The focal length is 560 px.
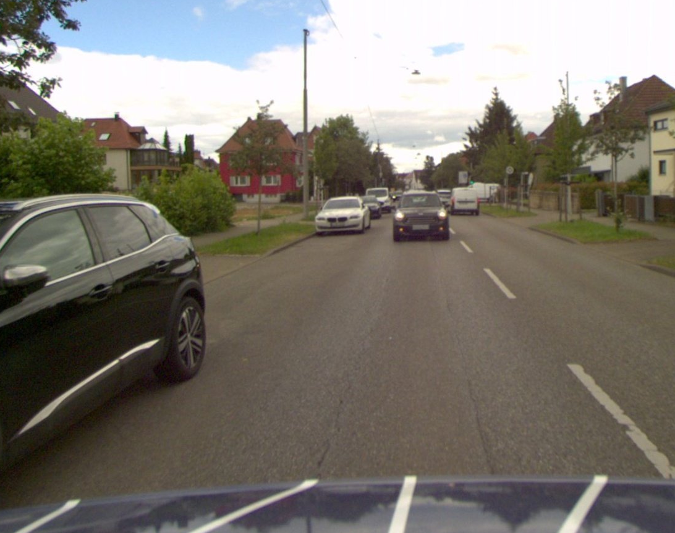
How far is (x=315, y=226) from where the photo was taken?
1052 inches

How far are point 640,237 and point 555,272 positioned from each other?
247 inches

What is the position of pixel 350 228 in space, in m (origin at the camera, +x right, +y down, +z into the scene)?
(0.60, -1.46, 21.23)

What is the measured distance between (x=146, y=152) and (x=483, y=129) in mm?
47497

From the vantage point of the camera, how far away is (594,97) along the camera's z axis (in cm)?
1556

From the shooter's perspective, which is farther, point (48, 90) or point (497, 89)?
point (497, 89)

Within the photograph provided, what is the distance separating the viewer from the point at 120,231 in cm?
470

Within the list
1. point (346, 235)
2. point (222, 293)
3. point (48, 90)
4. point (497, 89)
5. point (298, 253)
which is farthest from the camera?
point (497, 89)

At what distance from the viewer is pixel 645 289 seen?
29.6ft

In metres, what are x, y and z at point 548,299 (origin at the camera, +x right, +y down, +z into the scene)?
(3.22, 0.50, 8.28)

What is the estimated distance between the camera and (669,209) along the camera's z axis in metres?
18.8

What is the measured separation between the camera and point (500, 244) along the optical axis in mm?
16392

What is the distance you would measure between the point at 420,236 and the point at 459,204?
1546cm

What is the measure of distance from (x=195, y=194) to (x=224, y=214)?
92.6 inches

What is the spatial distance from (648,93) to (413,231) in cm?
4021

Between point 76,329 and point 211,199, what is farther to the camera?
point 211,199

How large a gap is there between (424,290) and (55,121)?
14.0 m

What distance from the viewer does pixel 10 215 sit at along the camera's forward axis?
1671 cm

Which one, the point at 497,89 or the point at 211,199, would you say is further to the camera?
the point at 497,89

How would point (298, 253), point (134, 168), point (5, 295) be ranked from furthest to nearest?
point (134, 168), point (298, 253), point (5, 295)

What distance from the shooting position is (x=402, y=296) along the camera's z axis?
9.07 meters

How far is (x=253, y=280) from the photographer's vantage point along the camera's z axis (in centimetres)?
1197

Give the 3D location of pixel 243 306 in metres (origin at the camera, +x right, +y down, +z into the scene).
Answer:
(-1.39, 0.58, 9.18)
